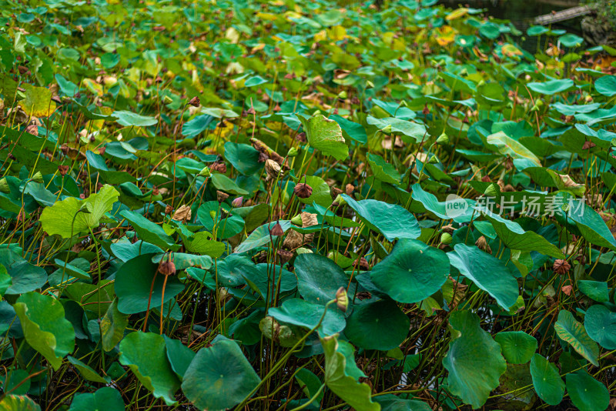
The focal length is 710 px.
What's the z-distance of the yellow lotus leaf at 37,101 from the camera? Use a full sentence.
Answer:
The yellow lotus leaf at 37,101 sits 486 centimeters from the camera.
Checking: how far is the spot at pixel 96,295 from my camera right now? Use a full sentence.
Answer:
In this image, the depth of the spot at pixel 96,295 is roughly 374 centimeters.
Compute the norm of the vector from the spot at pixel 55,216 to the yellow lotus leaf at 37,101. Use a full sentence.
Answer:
distance from the spot at pixel 55,216 to the yellow lotus leaf at 37,101 is roughly 158 centimeters
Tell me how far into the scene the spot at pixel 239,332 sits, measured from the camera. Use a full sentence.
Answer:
The estimated depth of the spot at pixel 239,332 from the camera is 364 centimeters.
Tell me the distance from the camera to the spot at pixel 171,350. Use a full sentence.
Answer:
The estimated depth of the spot at pixel 171,350 from the camera is 329 centimeters.
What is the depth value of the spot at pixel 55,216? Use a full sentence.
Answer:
The camera sees the spot at pixel 55,216 at a depth of 361 centimeters.
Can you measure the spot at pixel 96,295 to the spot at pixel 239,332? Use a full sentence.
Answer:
In the real scene, the spot at pixel 96,295 and the spot at pixel 239,332 are separated by 79 centimeters, point to point.
